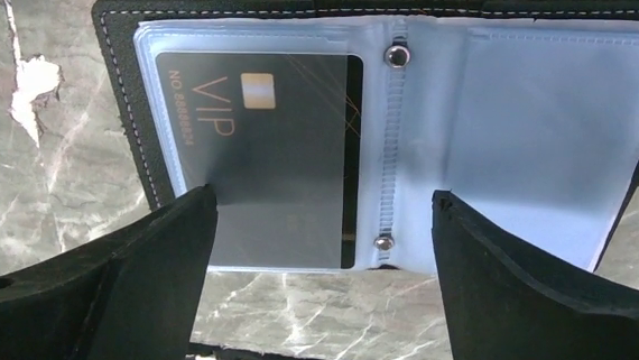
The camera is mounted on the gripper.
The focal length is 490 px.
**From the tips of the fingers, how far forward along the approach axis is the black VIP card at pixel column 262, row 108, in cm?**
1.3 centimetres

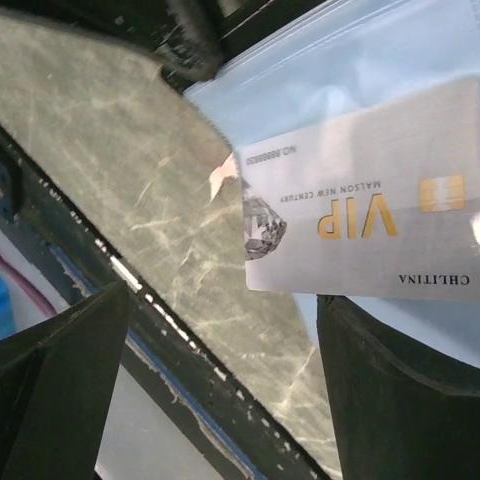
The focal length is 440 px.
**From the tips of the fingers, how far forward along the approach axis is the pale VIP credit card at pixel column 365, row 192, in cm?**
0.6 centimetres

